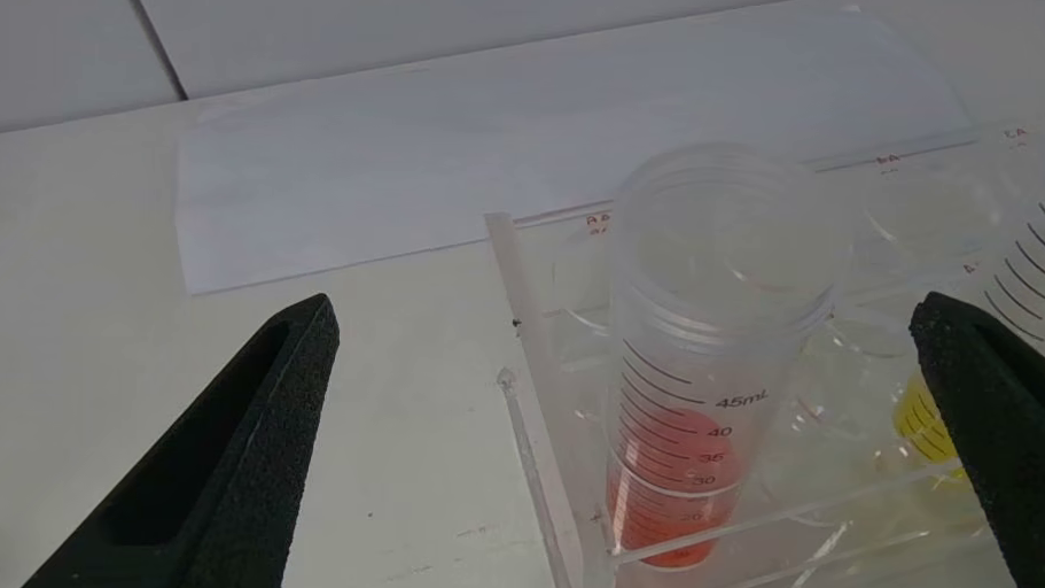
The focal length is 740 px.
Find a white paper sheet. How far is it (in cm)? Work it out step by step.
Location: (350, 169)
Edge pixels: (176, 202), (918, 57)
Apparent size = sqrt((918 - 176)**2 + (202 - 57)**2) = 756 px
Physical size ~ 31.0 cm
Depth = focal length * physical size / apparent size = 740 * 31.0 / 756 = 30.3 cm
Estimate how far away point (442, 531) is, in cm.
20.2
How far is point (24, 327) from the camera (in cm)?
24.2
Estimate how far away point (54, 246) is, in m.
0.263
